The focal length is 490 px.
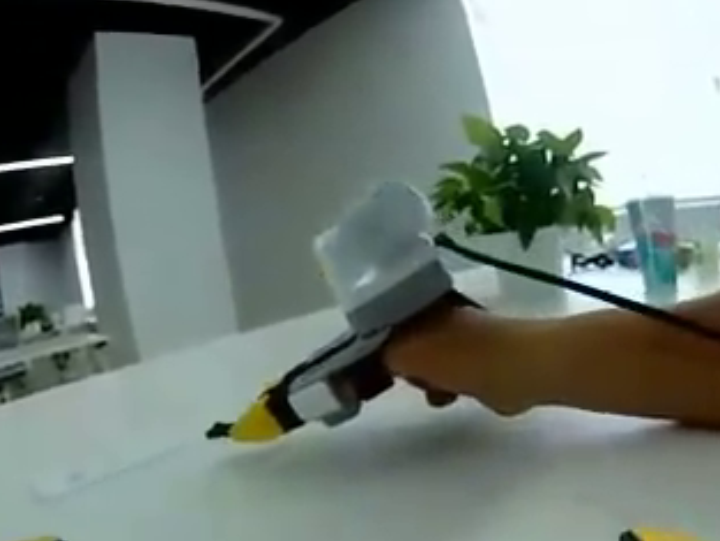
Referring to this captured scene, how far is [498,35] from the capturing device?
7.777 feet

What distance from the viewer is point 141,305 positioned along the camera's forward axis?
252.6 centimetres

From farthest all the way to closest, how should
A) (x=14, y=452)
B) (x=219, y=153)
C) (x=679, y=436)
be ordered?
(x=219, y=153) > (x=14, y=452) > (x=679, y=436)

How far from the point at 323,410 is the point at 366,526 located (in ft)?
0.268

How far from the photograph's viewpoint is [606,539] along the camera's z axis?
171mm

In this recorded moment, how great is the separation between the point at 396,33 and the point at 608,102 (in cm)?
128.4

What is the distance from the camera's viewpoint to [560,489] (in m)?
0.226

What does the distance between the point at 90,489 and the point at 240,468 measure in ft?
0.411

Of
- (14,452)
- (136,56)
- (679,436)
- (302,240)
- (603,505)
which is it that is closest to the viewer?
(603,505)

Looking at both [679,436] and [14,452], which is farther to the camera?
[14,452]

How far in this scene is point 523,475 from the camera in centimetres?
25.1

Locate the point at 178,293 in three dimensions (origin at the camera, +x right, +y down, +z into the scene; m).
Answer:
(-1.047, 0.120, 2.689)

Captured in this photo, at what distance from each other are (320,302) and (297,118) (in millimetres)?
1299

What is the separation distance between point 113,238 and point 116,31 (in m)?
1.365

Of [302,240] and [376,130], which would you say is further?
[302,240]

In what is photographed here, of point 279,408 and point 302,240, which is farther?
point 302,240

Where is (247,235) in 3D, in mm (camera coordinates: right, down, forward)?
(-888, -281, 3805)

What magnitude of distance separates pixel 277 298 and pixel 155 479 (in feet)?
11.183

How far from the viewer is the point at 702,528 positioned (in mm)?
154

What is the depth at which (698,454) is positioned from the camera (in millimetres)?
216

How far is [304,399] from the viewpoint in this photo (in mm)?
293

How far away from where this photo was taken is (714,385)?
0.225 metres

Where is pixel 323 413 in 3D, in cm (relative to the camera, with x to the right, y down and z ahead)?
(-2.2, 8.8, 29.1)
